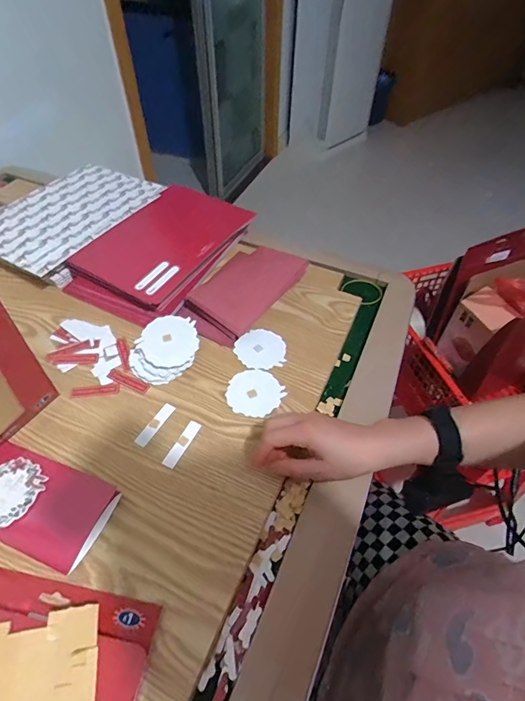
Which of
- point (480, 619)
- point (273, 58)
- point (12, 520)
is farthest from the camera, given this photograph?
point (273, 58)

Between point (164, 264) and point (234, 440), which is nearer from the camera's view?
point (234, 440)

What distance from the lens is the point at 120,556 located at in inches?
14.80

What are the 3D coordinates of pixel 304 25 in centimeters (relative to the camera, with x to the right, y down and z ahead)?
(16.6, -129.5, 159.0)

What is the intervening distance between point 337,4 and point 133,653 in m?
1.919

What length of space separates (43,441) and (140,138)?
3.606 feet

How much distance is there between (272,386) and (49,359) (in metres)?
0.289

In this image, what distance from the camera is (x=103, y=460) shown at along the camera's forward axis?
437 millimetres

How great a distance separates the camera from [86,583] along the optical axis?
0.360m

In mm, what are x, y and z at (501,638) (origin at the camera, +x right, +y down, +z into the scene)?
(165, 198, 275)

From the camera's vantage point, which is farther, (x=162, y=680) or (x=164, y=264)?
(x=164, y=264)

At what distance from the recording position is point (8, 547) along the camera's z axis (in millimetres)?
377

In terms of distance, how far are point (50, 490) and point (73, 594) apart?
9.9cm

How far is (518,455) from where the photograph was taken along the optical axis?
1.250 ft

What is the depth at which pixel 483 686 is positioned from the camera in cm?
27.2

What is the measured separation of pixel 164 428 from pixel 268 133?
1892mm

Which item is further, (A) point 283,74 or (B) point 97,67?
(A) point 283,74

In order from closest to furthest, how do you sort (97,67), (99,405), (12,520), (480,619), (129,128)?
(480,619)
(12,520)
(99,405)
(97,67)
(129,128)

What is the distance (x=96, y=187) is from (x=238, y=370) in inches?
17.26

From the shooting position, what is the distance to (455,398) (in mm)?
711

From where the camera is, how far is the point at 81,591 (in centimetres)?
35.5

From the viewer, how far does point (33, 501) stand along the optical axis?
1.291 ft

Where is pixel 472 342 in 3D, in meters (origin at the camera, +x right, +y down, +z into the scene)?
(0.393, -0.015, 0.747)
